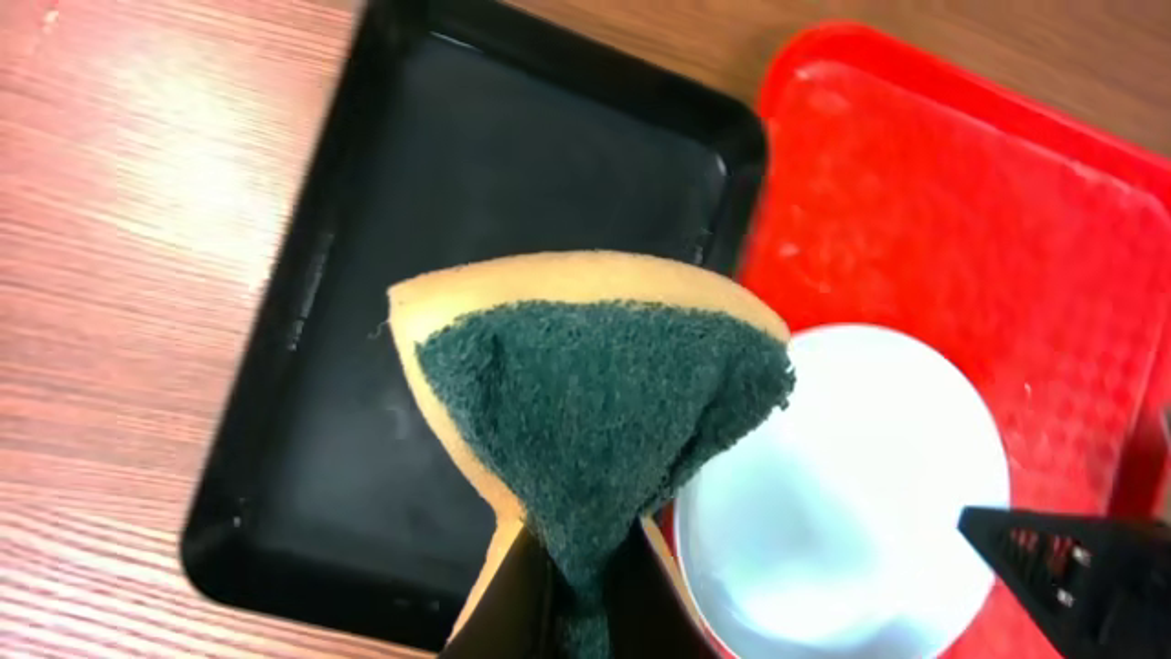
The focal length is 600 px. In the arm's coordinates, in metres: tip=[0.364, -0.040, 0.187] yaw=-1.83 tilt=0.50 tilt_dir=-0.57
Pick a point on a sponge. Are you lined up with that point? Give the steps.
Sponge: pixel (595, 394)
Going straight down, the gripper lands at: (580, 540)
Offset right in the image ≈ -0.001 m
Offset up in the image ≈ 0.024 m
Image right, in the arm's axes = (cos(yaw), sin(yaw)) = (cos(-1.83), sin(-1.83)) = (-0.256, -0.967)
Image up, in the arm's axes = (-sin(yaw), cos(yaw)) = (0.967, -0.256)
Move = offset right × image right + offset up × image up = -0.001 × (-0.256, -0.967) + 0.024 × (0.967, -0.256) = (0.023, -0.005) m
New position = tip + move = (0.364, -0.040) + (0.023, -0.005) = (0.387, -0.045) m
Distance to move = √(0.023² + (-0.005)²) = 0.024 m
Lined up (within 0.02 m)? 0.024 ≥ 0.02, so no
